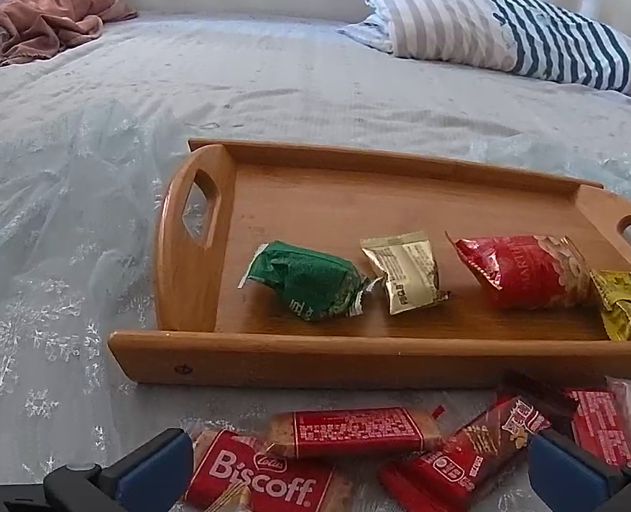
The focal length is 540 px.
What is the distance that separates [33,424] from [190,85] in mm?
589

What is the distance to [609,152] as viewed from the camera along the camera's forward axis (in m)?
0.703

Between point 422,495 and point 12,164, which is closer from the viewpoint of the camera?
point 422,495

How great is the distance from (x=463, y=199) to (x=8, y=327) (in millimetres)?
337

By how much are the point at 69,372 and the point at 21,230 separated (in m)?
0.135

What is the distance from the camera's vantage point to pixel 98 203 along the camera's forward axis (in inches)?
12.76

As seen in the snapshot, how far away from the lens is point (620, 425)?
0.199 meters

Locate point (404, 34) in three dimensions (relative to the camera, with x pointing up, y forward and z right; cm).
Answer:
(50.7, 113.4, 19.2)

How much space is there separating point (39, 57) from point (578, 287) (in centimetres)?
99.9

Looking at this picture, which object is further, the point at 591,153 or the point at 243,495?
the point at 591,153

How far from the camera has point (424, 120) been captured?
0.637m

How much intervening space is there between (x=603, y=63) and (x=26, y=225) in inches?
57.03

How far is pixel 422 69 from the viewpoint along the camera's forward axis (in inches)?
41.25

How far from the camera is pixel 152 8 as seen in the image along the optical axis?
156.2cm

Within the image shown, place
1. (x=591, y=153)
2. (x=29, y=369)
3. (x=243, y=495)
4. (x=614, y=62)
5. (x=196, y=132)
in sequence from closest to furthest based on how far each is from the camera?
(x=243, y=495), (x=29, y=369), (x=196, y=132), (x=591, y=153), (x=614, y=62)

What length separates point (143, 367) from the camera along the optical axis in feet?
0.711

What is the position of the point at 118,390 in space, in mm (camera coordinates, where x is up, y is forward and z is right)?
(-56, 216, -86)

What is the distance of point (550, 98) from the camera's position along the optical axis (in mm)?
1011

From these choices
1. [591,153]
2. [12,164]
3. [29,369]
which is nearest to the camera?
[29,369]

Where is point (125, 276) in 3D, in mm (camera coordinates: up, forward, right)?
(-10, 286, -106)

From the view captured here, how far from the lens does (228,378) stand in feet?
0.732

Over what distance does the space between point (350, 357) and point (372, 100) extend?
549mm

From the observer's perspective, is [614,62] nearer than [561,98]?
No
